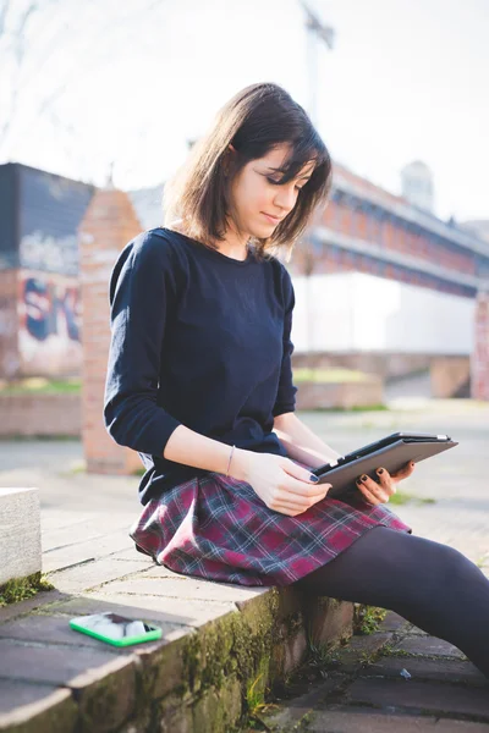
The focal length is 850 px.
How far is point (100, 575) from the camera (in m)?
2.480
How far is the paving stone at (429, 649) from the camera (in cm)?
266.6
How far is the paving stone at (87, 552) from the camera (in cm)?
286.7
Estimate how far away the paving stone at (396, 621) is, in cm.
295.9
